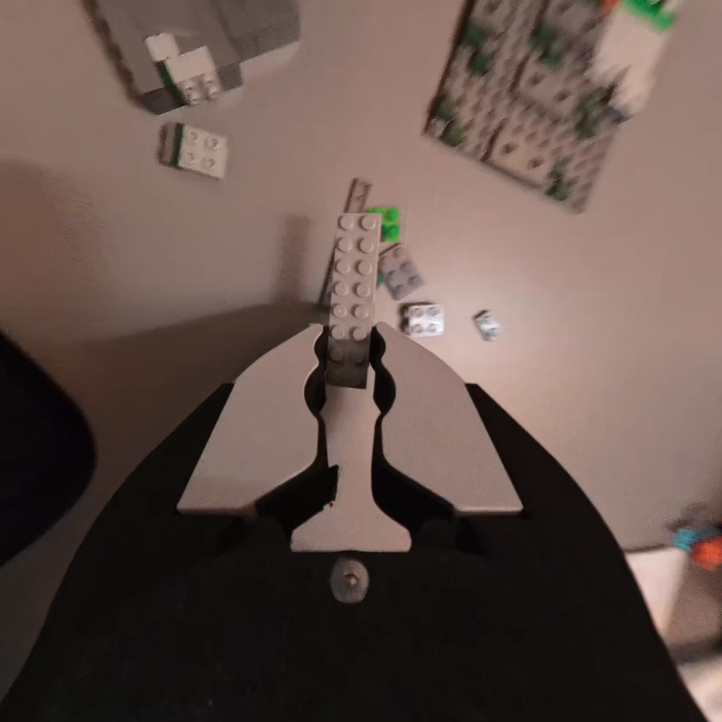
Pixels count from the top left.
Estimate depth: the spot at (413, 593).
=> Around 50 millimeters
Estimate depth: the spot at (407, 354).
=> Around 108 millimeters
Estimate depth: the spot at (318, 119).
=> Around 145 millimeters
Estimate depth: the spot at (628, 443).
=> Around 223 millimeters
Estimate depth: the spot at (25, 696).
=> Around 42 millimeters
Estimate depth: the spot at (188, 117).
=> Around 134 millimeters
